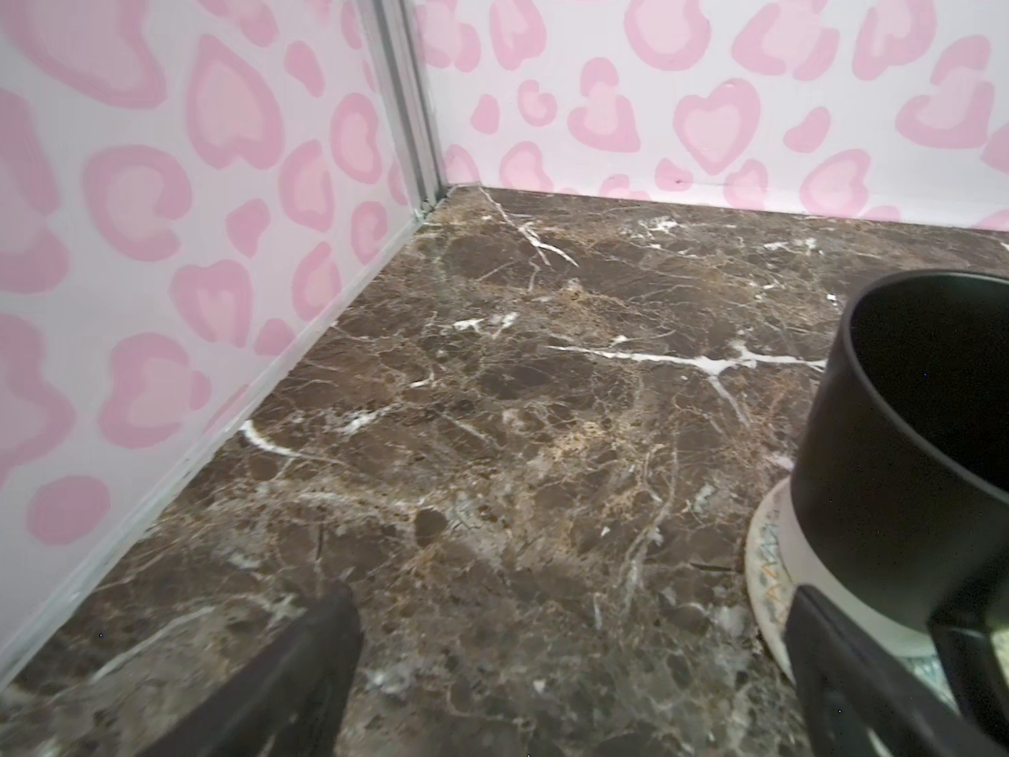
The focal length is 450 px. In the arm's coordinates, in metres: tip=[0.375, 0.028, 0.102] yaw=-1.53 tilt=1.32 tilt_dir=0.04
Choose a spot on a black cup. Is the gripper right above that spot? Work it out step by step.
Black cup: pixel (989, 438)
Where the gripper would land: (574, 724)
Error right in the image: about 0.149 m
Error up in the image: about 0.063 m
Image right, in the arm's axes = (cos(yaw), sin(yaw)) = (cos(-1.53), sin(-1.53)) = (0.041, -0.999)
Image up, in the arm's axes = (-sin(yaw), cos(yaw)) = (0.999, 0.041)
Move = error right * image right + error up * image up = 0.149 * (0.041, -0.999) + 0.063 * (0.999, 0.041) = (0.069, -0.146) m
Target = tip + move = (0.375, 0.028) + (0.069, -0.146) = (0.444, -0.118) m
Length of the move = sqrt(0.069^2 + (-0.146)^2) = 0.161 m
Lined up (within 0.02 m)? 0.161 >= 0.02, so no
